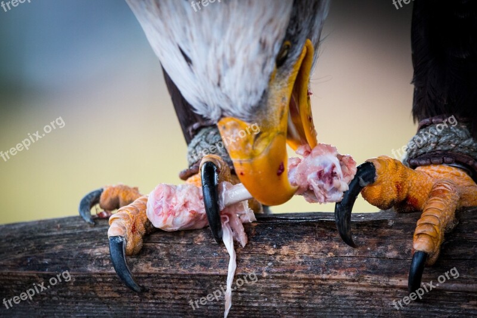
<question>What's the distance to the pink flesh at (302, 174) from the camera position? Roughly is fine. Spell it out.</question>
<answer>thirteen inches</answer>
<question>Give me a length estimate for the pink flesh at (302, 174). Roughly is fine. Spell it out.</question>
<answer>four inches</answer>
